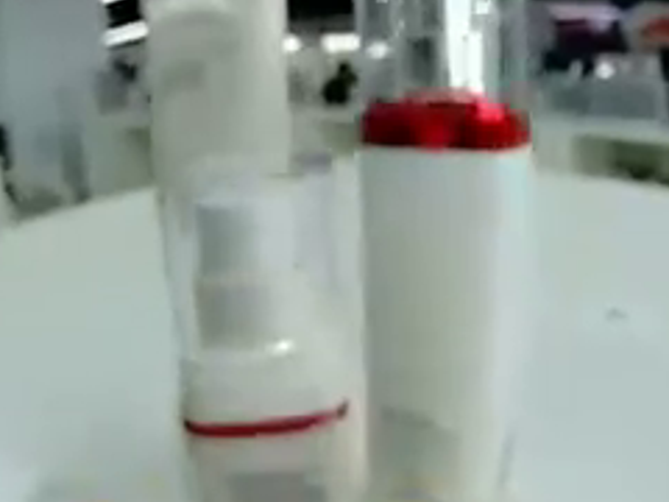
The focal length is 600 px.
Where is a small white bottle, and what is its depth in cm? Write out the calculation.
Position in the image: (263, 380)
Endpoints: (187, 442), (345, 429)
Size in the image = sqrt((345 - 187)^2 + (442 - 429)^2) = 159 px
True size: about 2.5 cm
Depth = focal length * true size / size in the image = 600 * 2.5 / 159 = 9.4 cm
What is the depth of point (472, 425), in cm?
14.2
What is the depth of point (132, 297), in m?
0.40
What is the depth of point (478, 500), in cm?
15.4
